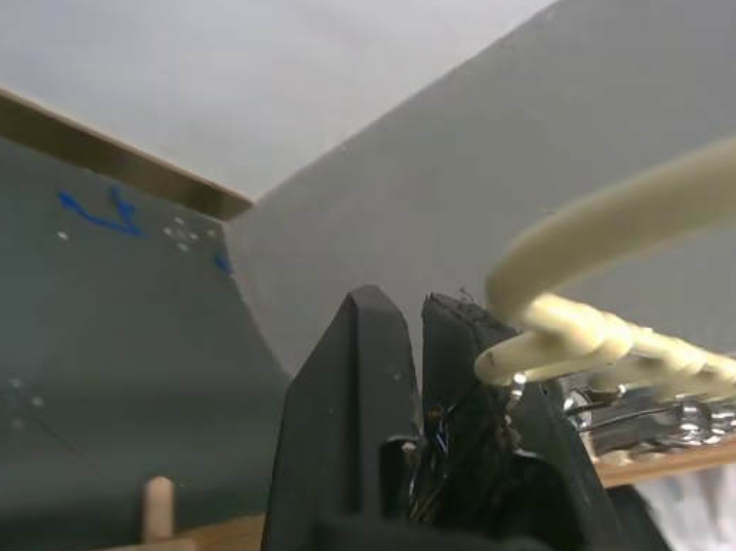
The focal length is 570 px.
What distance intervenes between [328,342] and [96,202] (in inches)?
42.74

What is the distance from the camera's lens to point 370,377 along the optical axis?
6.8 centimetres

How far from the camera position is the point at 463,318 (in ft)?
0.268

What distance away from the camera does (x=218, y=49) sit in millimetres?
816

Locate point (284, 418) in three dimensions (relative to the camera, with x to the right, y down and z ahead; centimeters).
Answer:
(-1.1, 1.9, 7.5)

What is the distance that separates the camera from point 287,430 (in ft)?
0.238

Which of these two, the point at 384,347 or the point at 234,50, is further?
the point at 234,50

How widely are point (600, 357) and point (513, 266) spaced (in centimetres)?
1.6

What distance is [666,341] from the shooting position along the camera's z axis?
0.265ft

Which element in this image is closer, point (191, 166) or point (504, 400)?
point (504, 400)

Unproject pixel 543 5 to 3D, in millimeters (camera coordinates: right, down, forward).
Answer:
(293, -452, 940)

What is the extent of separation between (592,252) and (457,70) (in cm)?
103.3

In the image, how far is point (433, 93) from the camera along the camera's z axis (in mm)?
1049

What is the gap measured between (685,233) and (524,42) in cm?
97.5

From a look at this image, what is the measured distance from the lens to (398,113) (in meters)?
1.065

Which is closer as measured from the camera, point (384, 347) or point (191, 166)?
point (384, 347)

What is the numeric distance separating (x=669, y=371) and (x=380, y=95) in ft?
3.207

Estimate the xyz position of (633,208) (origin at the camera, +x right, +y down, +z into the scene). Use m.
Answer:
(0.030, -0.008, 0.064)

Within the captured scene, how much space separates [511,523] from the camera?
0.065 meters

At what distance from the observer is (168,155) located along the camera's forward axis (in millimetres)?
976

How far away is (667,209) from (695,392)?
0.184 ft
